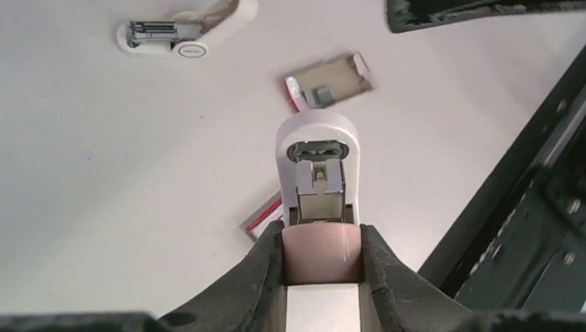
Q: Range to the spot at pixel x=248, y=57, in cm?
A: 38.0 cm
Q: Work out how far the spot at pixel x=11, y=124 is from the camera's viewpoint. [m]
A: 0.320 m
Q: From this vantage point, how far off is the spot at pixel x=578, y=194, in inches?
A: 17.3 in
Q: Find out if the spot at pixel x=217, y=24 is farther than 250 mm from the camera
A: yes
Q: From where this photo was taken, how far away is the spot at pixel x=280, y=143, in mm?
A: 139 mm
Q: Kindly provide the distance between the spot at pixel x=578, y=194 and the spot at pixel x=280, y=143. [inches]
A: 16.8 in
